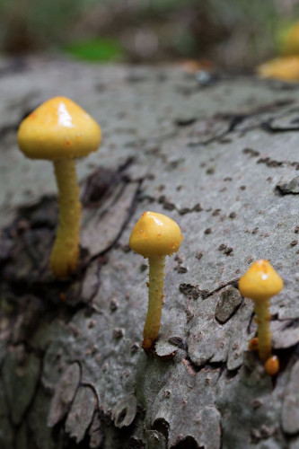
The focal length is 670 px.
**If you measured from the camera, would the small yellow mushroom at pixel (61, 147) or pixel (12, 142) be closer?**
small yellow mushroom at pixel (61, 147)

**closer one? pixel (109, 225) / the slimy mushroom cap at pixel (58, 131)**
slimy mushroom cap at pixel (58, 131)

**i need the depth for the mushroom stem at pixel (66, 219)
[centimetres] Digits only.**
17.2

**please estimate depth for pixel (11, 154)
[centimetres] Digits only.**
22.2

**So how far away from us is pixel (42, 112) in this picture? [centimetres] Digits only.**
15.4

